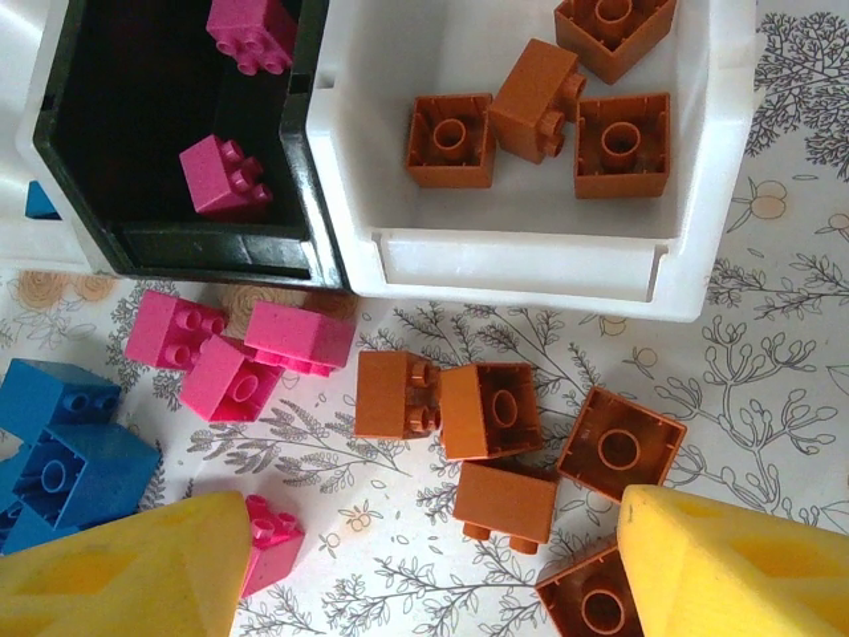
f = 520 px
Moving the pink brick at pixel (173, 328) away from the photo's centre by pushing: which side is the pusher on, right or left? Right
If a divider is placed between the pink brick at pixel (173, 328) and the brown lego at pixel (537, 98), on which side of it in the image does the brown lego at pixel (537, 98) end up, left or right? Right
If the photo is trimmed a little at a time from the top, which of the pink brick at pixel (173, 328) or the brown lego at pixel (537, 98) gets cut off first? The brown lego
